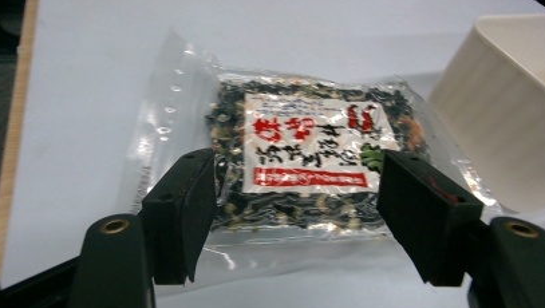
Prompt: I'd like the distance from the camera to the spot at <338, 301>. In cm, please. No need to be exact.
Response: roughly 17 centimetres

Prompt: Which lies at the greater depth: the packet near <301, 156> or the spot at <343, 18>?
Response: the spot at <343, 18>

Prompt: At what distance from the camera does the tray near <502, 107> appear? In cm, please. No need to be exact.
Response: roughly 21 centimetres

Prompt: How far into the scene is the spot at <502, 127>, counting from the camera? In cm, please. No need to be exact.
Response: roughly 21 centimetres

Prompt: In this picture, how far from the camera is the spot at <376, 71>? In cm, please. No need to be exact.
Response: roughly 32 centimetres

